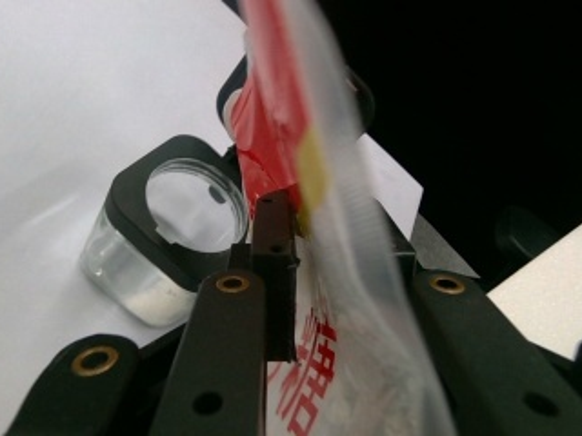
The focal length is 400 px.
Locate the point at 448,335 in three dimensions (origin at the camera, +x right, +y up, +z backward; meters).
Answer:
(0.025, -0.018, -0.063)

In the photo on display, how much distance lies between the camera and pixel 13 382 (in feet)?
0.615

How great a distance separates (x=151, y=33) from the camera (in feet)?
1.196

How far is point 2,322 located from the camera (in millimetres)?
196

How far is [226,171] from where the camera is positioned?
0.737 ft

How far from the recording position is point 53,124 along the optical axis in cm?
26.5

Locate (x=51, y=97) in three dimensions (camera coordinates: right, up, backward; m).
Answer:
(-0.171, 0.087, -0.274)

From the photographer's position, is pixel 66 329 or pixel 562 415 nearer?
pixel 562 415

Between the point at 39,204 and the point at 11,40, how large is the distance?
0.137 metres

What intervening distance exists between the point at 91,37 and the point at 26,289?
22.1 centimetres

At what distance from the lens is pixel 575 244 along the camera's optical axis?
0.377 feet

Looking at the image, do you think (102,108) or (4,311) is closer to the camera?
(4,311)

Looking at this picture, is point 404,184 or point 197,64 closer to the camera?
point 197,64

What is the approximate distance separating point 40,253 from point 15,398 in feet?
0.255

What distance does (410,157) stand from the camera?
3.927 feet

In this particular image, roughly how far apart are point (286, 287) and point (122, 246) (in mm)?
131

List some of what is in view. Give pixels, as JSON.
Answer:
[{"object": "small clear jar", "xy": [164, 246]}]

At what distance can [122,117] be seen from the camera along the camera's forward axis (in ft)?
0.988
